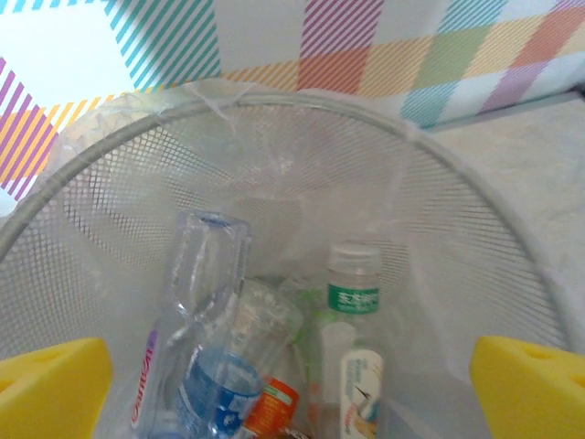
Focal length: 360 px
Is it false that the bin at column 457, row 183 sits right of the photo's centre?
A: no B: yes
A: no
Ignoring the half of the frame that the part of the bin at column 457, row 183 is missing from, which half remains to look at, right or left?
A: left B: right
B: right
